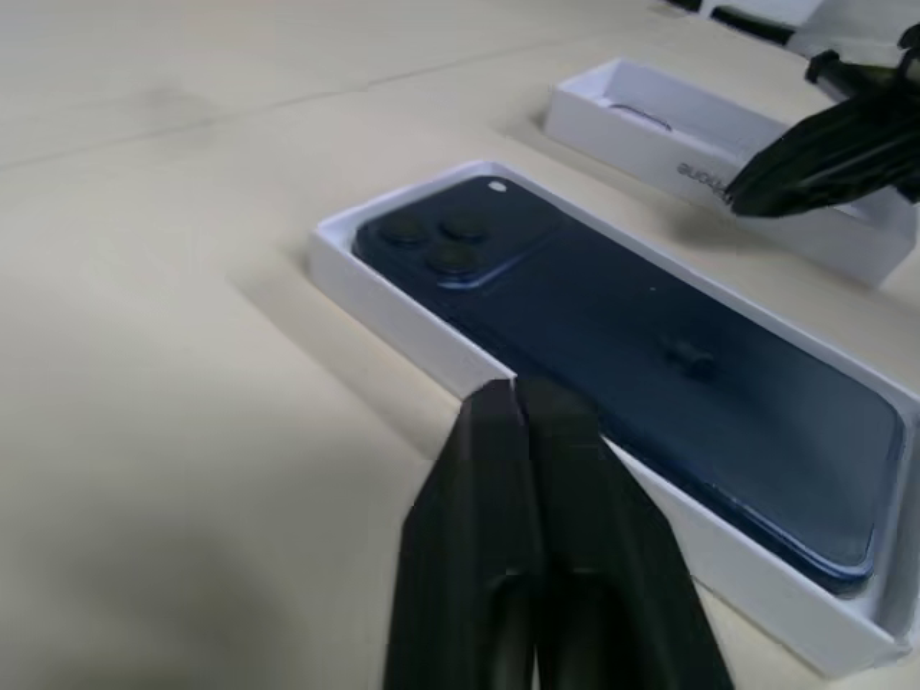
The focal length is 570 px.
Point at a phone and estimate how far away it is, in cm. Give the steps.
Pixel: (656, 351)
Edges: (427, 198), (886, 515)
Apparent span = sqrt((886 - 427)**2 + (515 - 198)**2) = 558 px
True span ~ 15.3 cm
Distance = focal length * true span / apparent span = 570 * 15.3 / 558 = 15.6 cm
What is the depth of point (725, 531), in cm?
11.8
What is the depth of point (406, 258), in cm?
16.5
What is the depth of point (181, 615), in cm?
9.9
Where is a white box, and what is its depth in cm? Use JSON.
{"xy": [679, 137], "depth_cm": 26.1}
